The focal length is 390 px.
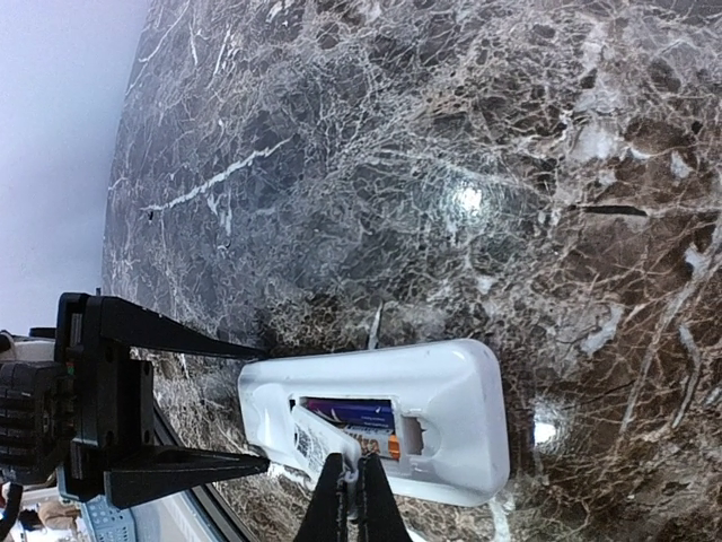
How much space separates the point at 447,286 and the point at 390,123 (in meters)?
0.064

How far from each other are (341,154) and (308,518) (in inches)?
5.17

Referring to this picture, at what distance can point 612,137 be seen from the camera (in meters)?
0.082

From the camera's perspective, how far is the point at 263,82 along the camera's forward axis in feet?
0.658

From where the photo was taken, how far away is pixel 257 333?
7.77 inches

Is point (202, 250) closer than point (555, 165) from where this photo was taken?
No

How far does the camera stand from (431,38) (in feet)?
0.398

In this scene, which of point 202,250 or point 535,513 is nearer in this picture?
point 535,513

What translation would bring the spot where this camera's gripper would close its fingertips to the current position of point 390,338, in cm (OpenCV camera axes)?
(1.4, -2.9, 4.2)

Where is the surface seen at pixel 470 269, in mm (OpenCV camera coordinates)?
(36, -1, 113)

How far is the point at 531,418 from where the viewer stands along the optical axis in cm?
9.7

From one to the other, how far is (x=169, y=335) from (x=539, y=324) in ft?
0.492

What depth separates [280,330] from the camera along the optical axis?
18.2cm

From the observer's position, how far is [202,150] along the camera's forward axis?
25.7 cm

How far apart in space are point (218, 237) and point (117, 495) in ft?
0.518

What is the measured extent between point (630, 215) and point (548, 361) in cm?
4.5

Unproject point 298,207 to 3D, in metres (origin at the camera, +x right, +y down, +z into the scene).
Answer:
(-0.024, -0.029, 0.174)

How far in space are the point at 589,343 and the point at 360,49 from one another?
0.464 ft

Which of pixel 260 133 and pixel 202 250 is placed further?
pixel 202 250

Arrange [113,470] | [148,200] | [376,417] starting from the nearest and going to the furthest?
1. [376,417]
2. [113,470]
3. [148,200]

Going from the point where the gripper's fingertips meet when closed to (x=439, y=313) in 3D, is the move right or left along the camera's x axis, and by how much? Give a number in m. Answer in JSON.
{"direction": "right", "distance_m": 0.028}

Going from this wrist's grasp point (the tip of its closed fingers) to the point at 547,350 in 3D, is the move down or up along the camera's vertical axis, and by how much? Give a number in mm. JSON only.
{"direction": "up", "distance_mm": 30}

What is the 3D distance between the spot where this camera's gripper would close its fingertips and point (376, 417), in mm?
20

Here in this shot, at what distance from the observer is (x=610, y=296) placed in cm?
8.3

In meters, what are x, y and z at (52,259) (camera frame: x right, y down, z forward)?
(-0.532, -0.023, 0.548)

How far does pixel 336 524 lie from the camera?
0.062m

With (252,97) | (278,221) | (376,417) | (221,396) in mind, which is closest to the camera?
(376,417)
